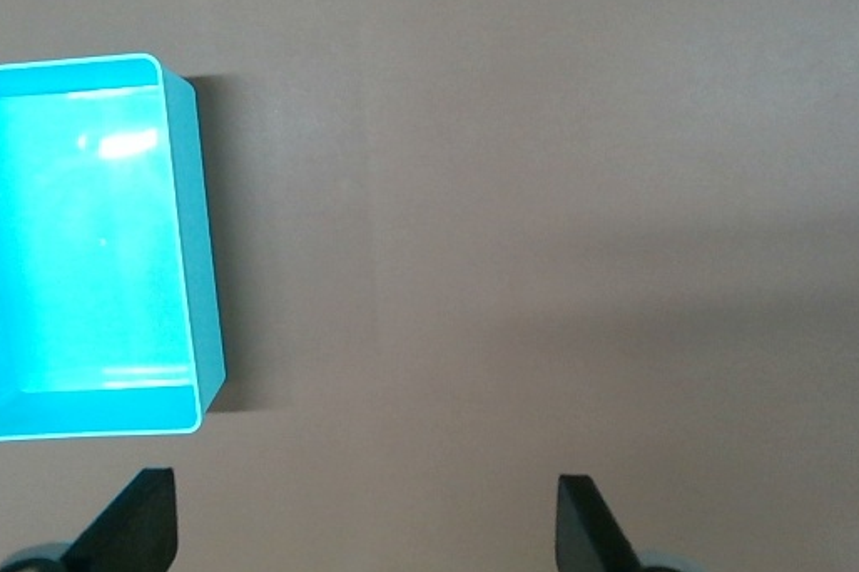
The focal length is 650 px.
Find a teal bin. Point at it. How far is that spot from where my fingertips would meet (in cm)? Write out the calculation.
Where the fingertips would meet: pixel (367, 511), depth ≈ 16.4 cm
Teal bin: pixel (47, 176), depth ≈ 63.5 cm
Ahead = object depth − fingertip depth = 63.5 − 16.4 = 47.1 cm
Right of the fingertips ≈ -34.5 cm
Down from the fingertips ≈ -15.1 cm
Total distance = √(ahead² + right² + down²) = √(47.1² + (-34.5)² + (-15.1)²) = 60.3 cm
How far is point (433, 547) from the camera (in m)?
0.681
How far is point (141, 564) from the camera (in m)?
0.132
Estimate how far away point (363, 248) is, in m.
0.634
